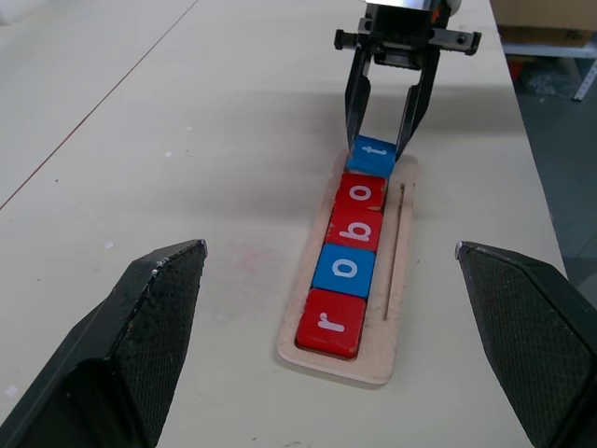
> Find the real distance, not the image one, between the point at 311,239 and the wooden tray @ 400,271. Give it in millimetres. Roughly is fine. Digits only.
56
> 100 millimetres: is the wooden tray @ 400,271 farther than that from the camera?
Yes
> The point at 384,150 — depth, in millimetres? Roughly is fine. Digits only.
246
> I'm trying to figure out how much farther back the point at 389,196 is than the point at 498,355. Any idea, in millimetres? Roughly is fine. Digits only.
164
